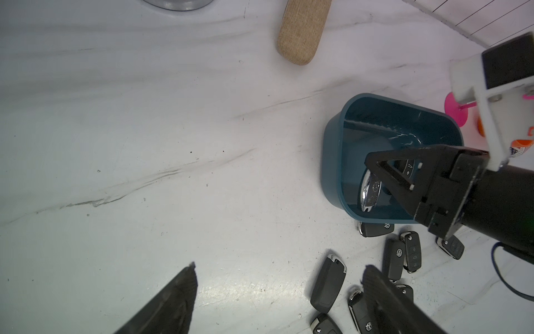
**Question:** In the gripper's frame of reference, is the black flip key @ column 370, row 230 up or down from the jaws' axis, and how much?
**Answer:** down: 14.1 cm

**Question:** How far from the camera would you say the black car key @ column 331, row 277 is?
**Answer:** 28.3 cm

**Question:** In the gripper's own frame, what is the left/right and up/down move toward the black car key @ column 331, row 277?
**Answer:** right: 9.0 cm; down: 18.0 cm

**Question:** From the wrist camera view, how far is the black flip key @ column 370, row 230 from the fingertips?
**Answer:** 27.5 cm

